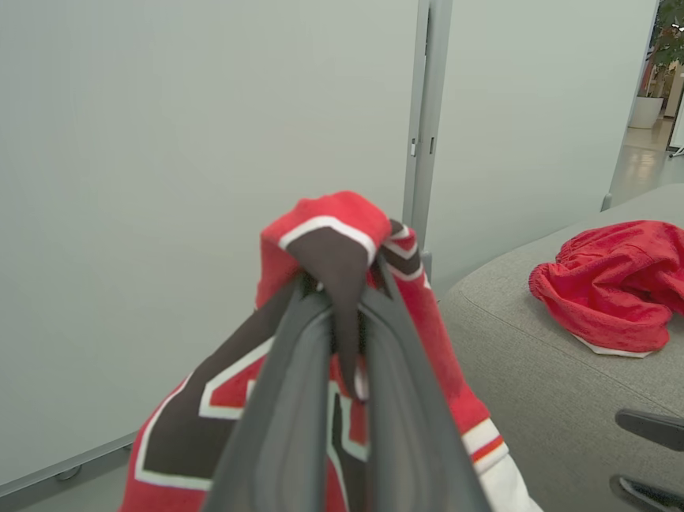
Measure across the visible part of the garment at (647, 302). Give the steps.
True span ≈ 14.3 cm
Edges: (632, 221), (656, 349)
Span in pixels = √((656 - 632)² + (349 - 221)²) = 130 px
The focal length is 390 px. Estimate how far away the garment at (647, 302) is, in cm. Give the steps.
Distance from the camera = focal length · true span / span in pixels = 390 · 14.3 / 130 = 42.9 cm
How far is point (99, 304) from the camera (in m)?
0.511
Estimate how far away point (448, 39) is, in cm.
71.3
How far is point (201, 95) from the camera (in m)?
0.502
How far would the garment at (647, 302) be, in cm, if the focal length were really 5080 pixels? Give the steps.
Distance from the camera = focal length · true span / span in pixels = 5080 · 14.3 / 130 = 558.8 cm
